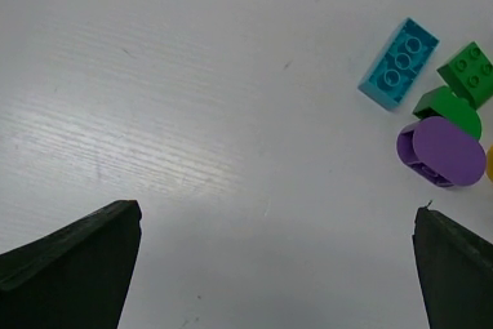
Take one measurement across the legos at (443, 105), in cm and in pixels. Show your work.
Real size ≈ 4.7 cm
Endpoints: (421, 97), (481, 120)
Size in the image = √((481 - 421)² + (120 - 97)²) = 64 px
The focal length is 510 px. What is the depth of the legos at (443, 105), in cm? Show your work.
Distance from the camera = focal length · real size / size in the image = 510 · 4.7 / 64 = 37.5 cm
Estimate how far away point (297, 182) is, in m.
0.381
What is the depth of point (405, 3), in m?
0.412
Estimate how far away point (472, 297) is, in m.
0.099
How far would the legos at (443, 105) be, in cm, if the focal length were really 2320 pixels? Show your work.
Distance from the camera = focal length · real size / size in the image = 2320 · 4.7 / 64 = 170.4 cm
